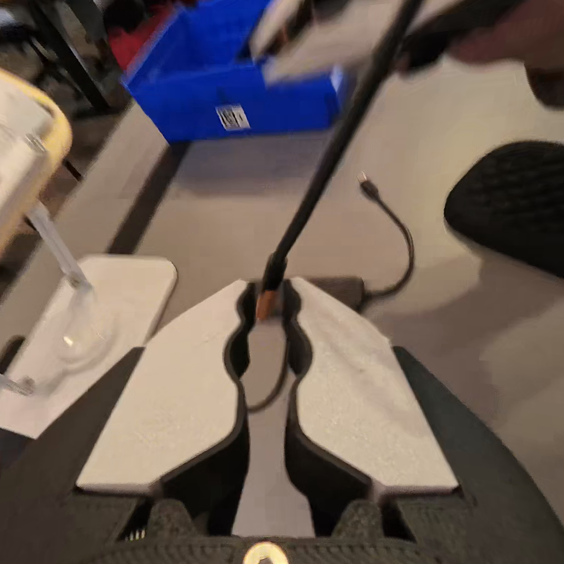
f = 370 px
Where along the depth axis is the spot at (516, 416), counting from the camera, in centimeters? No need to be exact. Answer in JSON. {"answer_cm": 26}
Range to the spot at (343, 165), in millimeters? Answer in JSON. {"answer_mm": 457}
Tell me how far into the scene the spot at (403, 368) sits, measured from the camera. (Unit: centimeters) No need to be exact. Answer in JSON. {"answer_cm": 9}
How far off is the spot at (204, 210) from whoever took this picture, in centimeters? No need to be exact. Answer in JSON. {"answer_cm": 48}
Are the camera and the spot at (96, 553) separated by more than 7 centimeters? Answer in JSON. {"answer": false}
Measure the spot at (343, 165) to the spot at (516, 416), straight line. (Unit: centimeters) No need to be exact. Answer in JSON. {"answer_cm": 32}
